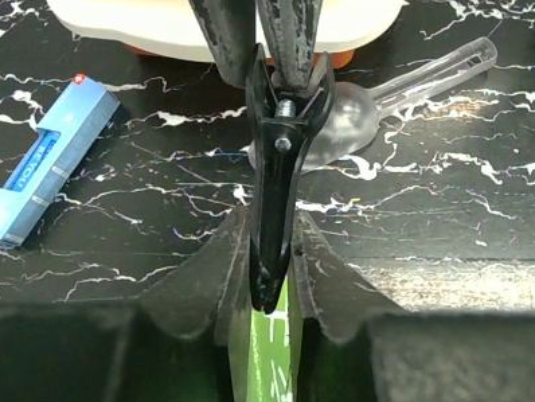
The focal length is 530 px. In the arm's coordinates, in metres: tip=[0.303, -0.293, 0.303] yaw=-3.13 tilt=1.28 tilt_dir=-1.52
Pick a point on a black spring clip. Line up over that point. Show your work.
Black spring clip: pixel (272, 176)
Where the gripper would land: (269, 222)
Error right in the picture ≈ 0.003 m
Error up in the picture ≈ 0.006 m
Picture right, in the arm's axes = (cos(yaw), sin(yaw)) = (cos(-3.13), sin(-3.13)) = (-1.000, -0.012)
Picture up, in the arm's axes = (-sin(yaw), cos(yaw)) = (0.012, -1.000)
Move = error right * picture right + error up * picture up = 0.003 * (-1.000, -0.012) + 0.006 * (0.012, -1.000) = (-0.003, -0.006) m
Target = tip + move = (0.303, -0.293) + (-0.003, -0.006) = (0.300, -0.299) m
Length of the move = sqrt((-0.003)^2 + (-0.006)^2) = 0.007 m
Lined up before moving (within 0.02 m)? 0.007 < 0.02, so yes
